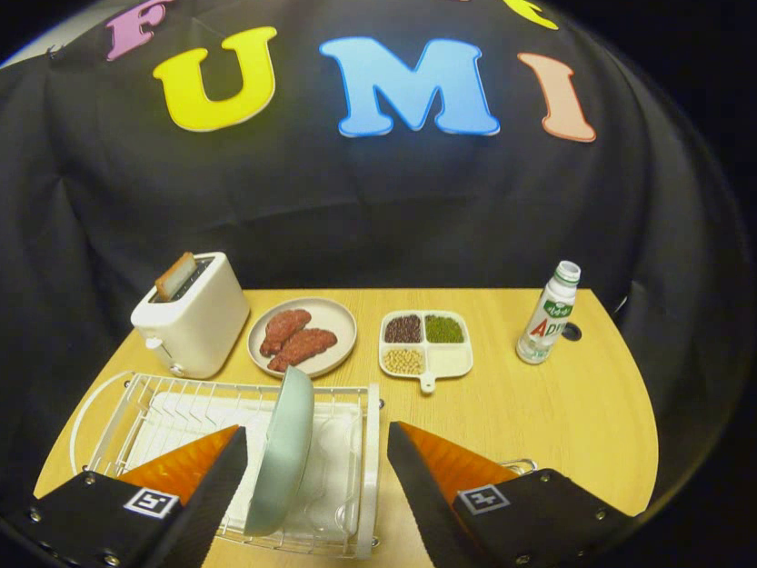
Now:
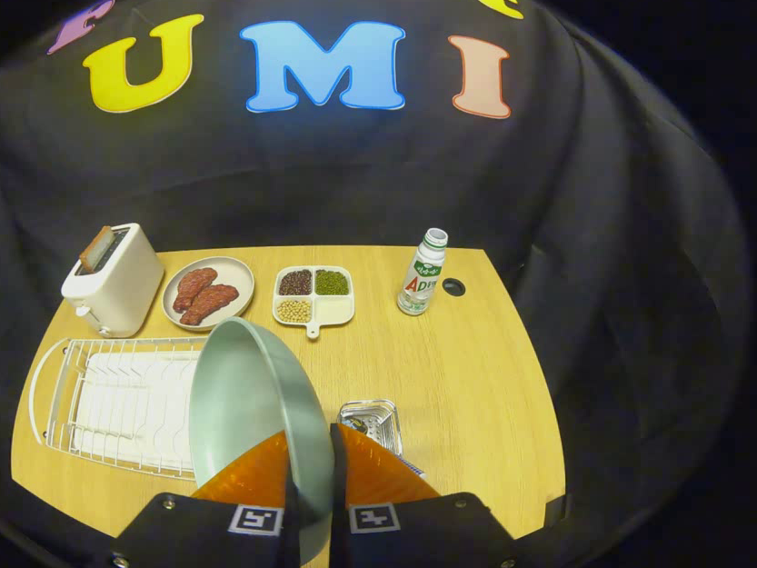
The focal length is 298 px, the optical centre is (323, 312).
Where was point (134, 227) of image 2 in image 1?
[219, 257]
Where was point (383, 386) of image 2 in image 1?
[505, 444]
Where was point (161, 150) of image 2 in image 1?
[248, 177]
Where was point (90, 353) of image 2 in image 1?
[156, 391]
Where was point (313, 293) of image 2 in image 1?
[425, 341]
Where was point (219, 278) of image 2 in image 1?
[314, 321]
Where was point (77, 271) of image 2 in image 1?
[151, 298]
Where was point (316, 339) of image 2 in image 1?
[431, 393]
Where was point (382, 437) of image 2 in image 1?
hidden
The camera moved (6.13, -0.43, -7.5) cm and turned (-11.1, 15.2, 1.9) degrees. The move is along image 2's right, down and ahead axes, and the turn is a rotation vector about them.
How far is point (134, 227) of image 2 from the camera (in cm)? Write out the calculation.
Match in image 1: (219, 257)
Lens distortion: too large to triangulate
Depth ≈ 52.0 cm
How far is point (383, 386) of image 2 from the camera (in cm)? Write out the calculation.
Match in image 1: (505, 444)
Lens distortion: too large to triangulate
Depth ≈ 46.8 cm
